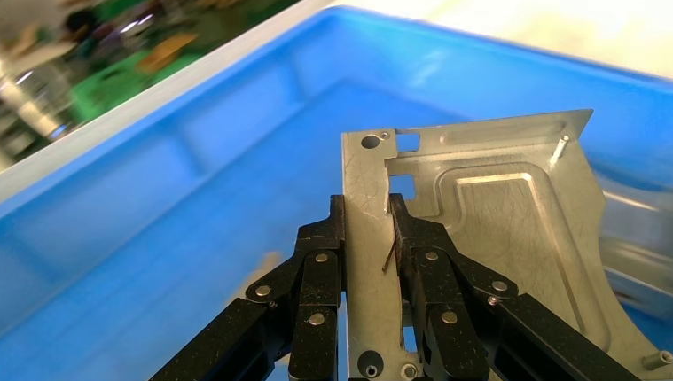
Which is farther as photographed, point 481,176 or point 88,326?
point 88,326

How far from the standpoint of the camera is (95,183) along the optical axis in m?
0.29

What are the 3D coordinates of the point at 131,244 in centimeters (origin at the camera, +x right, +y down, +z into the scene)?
(-17.1, 4.5, 32.2)

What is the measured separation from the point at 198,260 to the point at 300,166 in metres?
0.12

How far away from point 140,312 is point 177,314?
2.9 cm

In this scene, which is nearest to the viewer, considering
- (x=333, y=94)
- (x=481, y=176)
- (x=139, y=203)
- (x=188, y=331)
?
(x=481, y=176)

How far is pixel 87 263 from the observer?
0.31 metres

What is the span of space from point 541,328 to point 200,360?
0.260 ft

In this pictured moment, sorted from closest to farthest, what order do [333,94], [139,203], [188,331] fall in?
1. [188,331]
2. [139,203]
3. [333,94]

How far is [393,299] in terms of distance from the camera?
0.448 ft

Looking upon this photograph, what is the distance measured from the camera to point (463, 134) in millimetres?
189

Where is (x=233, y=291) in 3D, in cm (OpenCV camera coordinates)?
(-7.5, 7.4, 28.1)

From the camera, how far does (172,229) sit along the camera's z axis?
32.4cm

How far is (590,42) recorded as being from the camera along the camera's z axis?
0.47 metres

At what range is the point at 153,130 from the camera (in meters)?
0.31

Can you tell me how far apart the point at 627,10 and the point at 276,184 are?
500 millimetres

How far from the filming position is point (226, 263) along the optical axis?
0.30 metres

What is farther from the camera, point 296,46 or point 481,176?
point 296,46

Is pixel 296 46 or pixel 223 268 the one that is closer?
pixel 223 268

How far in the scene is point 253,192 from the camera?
0.34m

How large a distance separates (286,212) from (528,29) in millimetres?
427

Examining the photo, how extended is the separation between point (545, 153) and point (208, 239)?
250 millimetres

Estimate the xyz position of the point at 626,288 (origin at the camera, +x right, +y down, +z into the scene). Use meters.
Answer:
(0.186, 0.063, 0.242)
